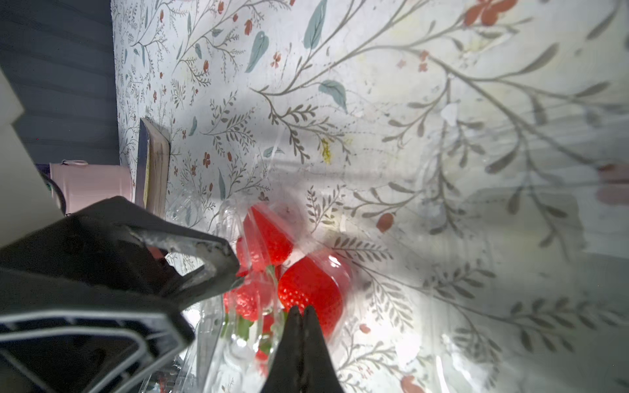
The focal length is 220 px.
**Need the farther of pixel column 397, row 111 and pixel column 120, row 38 from the camera.
(A) pixel column 397, row 111
(B) pixel column 120, row 38**
B

**How far into the scene is pixel column 147, row 102, counting from the camera?
(A) 9.3 inches
(B) 14.7 inches**
B

**Could you check if pixel column 545, row 331 is closer to the camera than 1 inch?
(A) Yes
(B) No**
B

**Which one is closer to the lens, pixel column 340, row 19 or pixel column 438, row 277, in this image?
(A) pixel column 340, row 19
(B) pixel column 438, row 277**
B

**What is the Euclidean distance between pixel column 438, row 277 and pixel column 147, row 102?
(A) 74.4 inches
(B) 18.1 inches
(C) 36.7 inches**
B

**Could you estimate how far pixel column 518, row 40 is from the camera?
(A) 6.1 inches
(B) 3.2 inches
(C) 1.7 inches**
B

